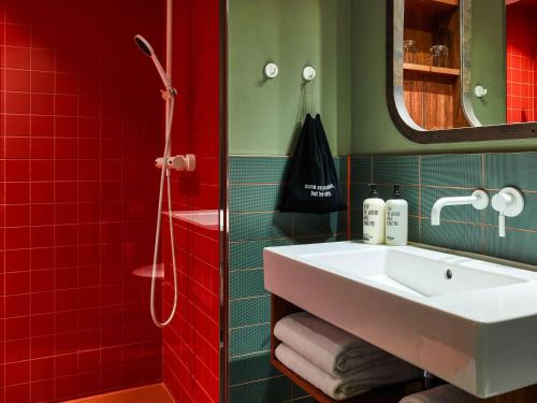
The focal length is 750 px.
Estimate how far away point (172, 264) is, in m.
2.811
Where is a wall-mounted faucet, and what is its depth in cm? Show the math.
Position in the image: (463, 200)
Opposite edges: (431, 213), (488, 195)
Apparent size = √((488 − 431)² + (213 − 195)²) = 60 px
True size ≈ 16.3 cm
Distance = focal length × true size / apparent size = 750 × 16.3 / 60 = 203.8 cm
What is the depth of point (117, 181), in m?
2.839
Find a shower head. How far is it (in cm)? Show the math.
Position in the image: (156, 61)
Opposite edges: (138, 34), (175, 94)
Apparent size = √((175 − 138)² + (94 − 34)²) = 70 px
True size ≈ 25.7 cm
Distance = focal length × true size / apparent size = 750 × 25.7 / 70 = 275.4 cm
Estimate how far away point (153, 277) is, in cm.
289.3
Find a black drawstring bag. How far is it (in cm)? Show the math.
Position in the image: (311, 174)
Opposite edges: (310, 115), (311, 212)
Apparent size = √((311 − 310)² + (212 − 115)²) = 97 px
True size ≈ 30.8 cm
Distance = focal length × true size / apparent size = 750 × 30.8 / 97 = 238.1 cm
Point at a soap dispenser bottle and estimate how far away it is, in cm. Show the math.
Position in the image: (374, 218)
Opposite edges: (374, 185), (374, 244)
Apparent size = 244 − 185 = 59 px
True size ≈ 17.9 cm
Distance = focal length × true size / apparent size = 750 × 17.9 / 59 = 227.5 cm
